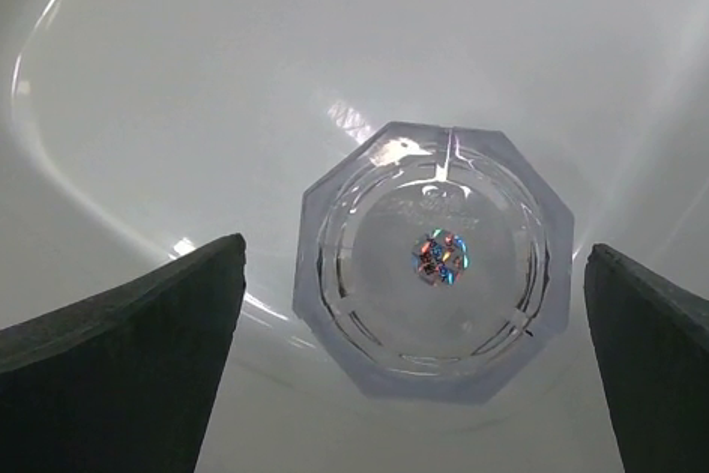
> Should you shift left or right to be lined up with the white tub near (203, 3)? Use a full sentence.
Aligning the TCP with the white tub requires a shift to the left.
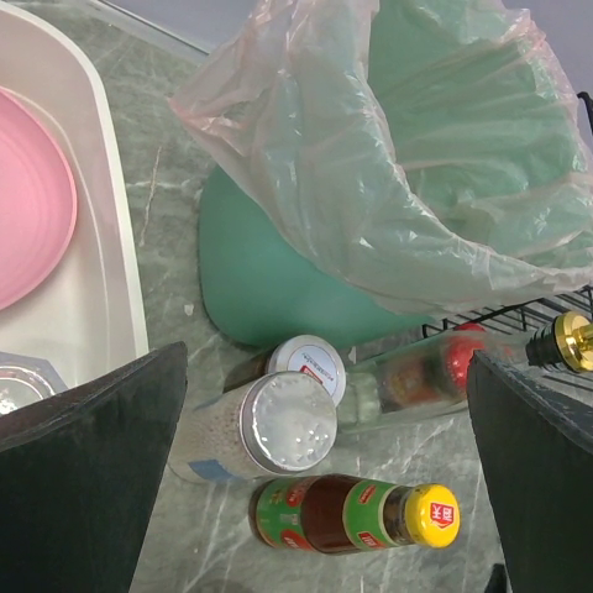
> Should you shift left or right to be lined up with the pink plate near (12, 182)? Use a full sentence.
Aligning the TCP with the pink plate requires a shift to the left.
